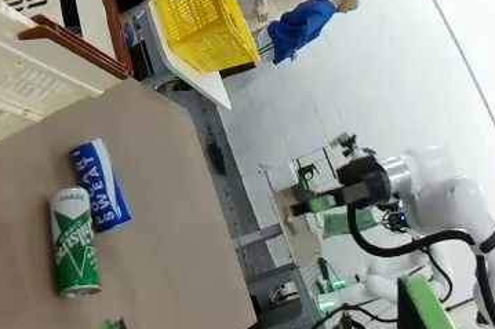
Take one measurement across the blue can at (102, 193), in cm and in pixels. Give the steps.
Physical span ~ 12.6 cm
Edge pixels: (85, 144), (114, 226)
Span in pixels = sqrt((114 - 85)**2 + (226 - 144)**2) = 87 px
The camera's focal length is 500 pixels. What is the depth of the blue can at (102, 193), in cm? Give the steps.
Depth = focal length * physical span / span in pixels = 500 * 12.6 / 87 = 72.4 cm
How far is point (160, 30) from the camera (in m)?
1.320
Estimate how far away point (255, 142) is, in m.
4.118
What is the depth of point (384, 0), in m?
3.858
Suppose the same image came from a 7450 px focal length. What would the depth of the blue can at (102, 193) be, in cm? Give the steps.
Depth = focal length * physical span / span in pixels = 7450 * 12.6 / 87 = 1079.0 cm
